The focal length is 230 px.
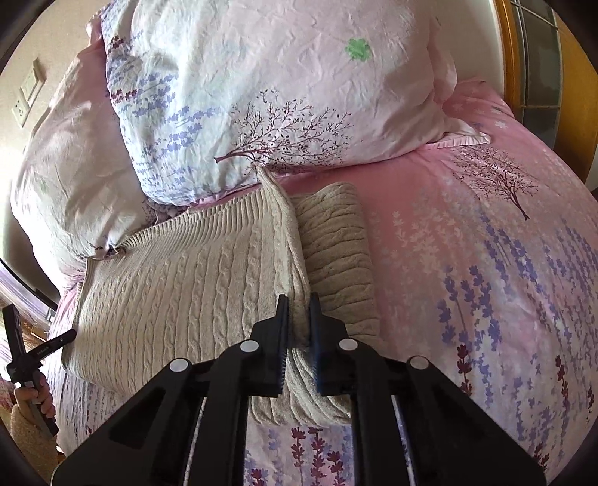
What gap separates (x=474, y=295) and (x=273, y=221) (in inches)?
6.73

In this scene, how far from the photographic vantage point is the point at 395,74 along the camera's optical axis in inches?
6.16

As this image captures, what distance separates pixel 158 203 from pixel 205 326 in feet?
0.780

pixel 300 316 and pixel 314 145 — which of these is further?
pixel 314 145

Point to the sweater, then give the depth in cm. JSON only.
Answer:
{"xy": [179, 292], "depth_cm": 18.7}

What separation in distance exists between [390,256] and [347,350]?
0.109 metres

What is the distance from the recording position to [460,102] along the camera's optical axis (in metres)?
0.254

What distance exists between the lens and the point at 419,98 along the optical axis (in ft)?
0.607

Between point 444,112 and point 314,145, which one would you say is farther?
point 444,112

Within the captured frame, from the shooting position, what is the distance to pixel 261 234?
19.5 cm

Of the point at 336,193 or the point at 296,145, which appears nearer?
the point at 336,193

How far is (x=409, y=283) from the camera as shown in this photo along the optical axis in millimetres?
148

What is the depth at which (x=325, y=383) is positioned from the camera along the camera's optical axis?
0.066 m

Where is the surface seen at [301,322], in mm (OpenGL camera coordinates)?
(1, -40, -114)

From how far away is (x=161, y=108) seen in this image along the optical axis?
0.625ft

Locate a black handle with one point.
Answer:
(47,424)

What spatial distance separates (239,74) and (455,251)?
0.768 ft

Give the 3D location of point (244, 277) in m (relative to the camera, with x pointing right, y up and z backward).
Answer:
(-0.041, -0.026, -0.171)

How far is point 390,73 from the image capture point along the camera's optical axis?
15.6 cm
